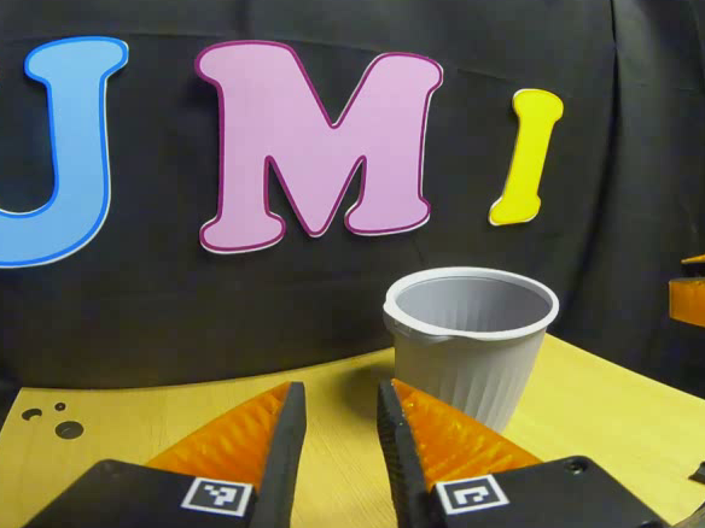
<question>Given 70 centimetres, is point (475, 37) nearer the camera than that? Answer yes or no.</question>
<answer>yes</answer>
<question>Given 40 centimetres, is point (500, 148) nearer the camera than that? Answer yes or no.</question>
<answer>no</answer>
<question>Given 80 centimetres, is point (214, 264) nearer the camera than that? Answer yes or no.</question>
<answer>yes</answer>
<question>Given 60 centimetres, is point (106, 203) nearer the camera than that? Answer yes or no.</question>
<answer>yes</answer>
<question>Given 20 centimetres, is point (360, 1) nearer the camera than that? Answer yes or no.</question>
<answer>no</answer>
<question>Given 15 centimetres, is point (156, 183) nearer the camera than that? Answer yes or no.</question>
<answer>no</answer>
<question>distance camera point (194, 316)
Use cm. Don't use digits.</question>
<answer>forty-five centimetres</answer>
